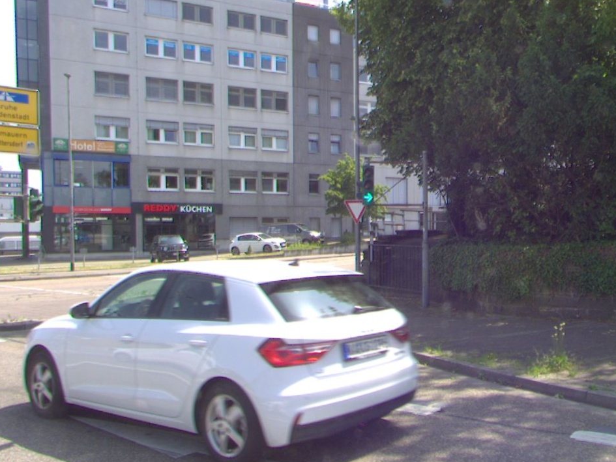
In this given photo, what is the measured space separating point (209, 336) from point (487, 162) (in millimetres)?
9656

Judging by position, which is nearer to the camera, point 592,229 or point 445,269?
point 592,229

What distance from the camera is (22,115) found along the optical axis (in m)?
18.3

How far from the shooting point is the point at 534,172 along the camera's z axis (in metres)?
11.4

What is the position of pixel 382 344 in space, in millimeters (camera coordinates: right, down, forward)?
(570, 831, 4850)

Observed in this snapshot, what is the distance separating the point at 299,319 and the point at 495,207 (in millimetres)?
9653

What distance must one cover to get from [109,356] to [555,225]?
930 cm

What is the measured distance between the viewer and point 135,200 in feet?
165

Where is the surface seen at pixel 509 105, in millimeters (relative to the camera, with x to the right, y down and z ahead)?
(3718, -2249, 11446)

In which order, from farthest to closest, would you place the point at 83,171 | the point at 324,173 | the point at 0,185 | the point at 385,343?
the point at 83,171 > the point at 324,173 > the point at 0,185 > the point at 385,343

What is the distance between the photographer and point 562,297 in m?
11.0

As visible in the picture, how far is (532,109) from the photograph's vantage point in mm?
10268

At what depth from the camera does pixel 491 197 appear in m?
13.1

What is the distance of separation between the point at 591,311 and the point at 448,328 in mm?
2606

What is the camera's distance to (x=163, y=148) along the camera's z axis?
5111 cm

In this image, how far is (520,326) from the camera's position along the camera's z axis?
10695mm

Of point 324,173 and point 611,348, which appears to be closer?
point 611,348

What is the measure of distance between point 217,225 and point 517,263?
4225 centimetres

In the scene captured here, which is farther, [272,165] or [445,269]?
[272,165]

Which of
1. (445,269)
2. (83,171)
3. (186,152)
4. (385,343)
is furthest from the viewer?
(83,171)

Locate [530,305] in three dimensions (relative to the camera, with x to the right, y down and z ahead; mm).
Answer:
(4161, 1337, 11485)

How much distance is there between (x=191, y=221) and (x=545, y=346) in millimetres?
57473

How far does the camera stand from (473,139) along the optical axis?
39.8 feet
